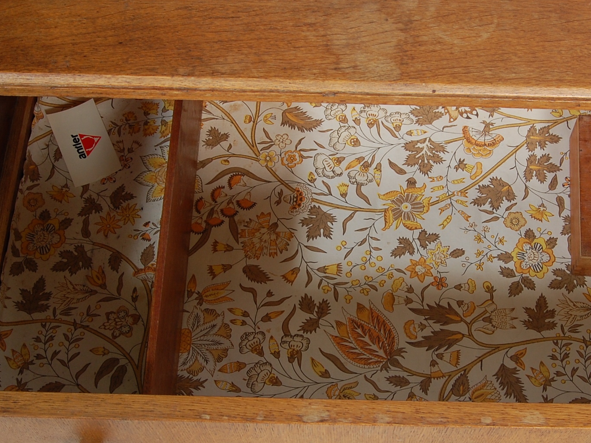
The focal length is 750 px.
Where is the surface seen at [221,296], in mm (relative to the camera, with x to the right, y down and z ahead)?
(-101, 103, 1050)

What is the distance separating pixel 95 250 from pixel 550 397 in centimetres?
65

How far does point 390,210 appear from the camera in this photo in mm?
1093

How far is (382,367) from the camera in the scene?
0.99m

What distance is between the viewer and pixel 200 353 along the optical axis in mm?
1015

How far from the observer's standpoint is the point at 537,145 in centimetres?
112

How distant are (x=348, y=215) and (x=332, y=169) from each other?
8cm

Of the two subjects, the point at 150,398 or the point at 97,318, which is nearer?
the point at 150,398

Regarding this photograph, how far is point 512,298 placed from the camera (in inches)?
40.3

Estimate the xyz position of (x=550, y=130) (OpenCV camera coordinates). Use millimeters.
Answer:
(394, -142, 1136)

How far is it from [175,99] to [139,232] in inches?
10.1

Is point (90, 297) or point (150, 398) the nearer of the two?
point (150, 398)

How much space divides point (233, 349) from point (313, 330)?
0.11 metres

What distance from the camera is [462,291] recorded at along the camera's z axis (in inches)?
40.7

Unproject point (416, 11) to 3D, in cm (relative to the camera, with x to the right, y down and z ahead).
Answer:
(14, -24, 87)

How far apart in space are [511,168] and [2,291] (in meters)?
0.73

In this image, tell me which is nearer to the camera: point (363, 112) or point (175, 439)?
point (175, 439)

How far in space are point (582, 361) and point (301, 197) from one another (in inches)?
18.0

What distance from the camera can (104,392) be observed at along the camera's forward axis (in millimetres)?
963

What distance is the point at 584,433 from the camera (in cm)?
74

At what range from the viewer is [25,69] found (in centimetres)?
85
